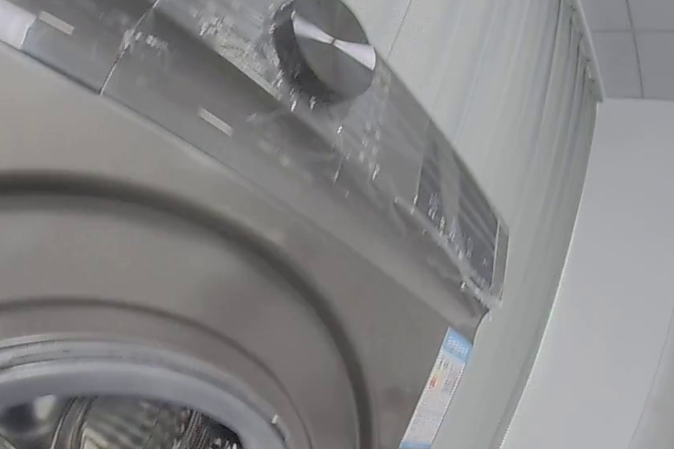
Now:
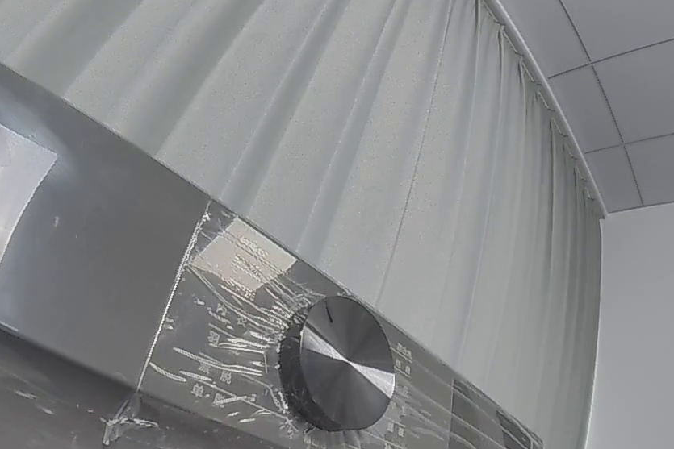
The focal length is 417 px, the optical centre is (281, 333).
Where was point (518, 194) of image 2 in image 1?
[516, 51]
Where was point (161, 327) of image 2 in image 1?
out of view
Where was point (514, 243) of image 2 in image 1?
[505, 97]
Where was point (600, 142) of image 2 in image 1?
[610, 22]
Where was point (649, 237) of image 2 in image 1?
[643, 127]
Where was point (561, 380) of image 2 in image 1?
[534, 245]
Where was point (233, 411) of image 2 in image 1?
[232, 50]
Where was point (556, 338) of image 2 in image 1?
[535, 202]
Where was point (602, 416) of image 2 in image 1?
[569, 290]
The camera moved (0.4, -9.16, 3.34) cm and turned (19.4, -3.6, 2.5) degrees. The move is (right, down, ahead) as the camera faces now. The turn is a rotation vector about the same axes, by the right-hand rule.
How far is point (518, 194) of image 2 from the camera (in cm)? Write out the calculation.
In image 1: (516, 51)
Lens distortion: too large to triangulate
Depth by eye ~ 145.1 cm
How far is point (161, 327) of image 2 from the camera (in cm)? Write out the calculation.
In image 1: out of view, so can't triangulate
Depth by eye ~ 14.3 cm
